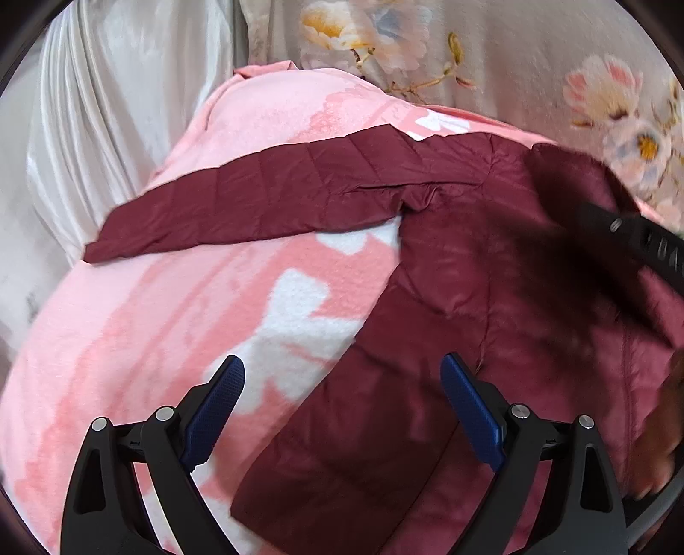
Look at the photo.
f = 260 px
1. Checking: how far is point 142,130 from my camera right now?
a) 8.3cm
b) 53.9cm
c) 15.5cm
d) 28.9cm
d) 28.9cm
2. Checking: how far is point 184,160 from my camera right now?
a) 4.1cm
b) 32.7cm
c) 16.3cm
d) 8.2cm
b) 32.7cm
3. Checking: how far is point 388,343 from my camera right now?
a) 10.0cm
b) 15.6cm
b) 15.6cm
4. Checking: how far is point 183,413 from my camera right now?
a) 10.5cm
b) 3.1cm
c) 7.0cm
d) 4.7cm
c) 7.0cm
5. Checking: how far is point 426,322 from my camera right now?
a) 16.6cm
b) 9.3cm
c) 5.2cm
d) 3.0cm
a) 16.6cm
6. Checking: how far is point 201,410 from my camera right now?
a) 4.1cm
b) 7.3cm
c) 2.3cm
b) 7.3cm
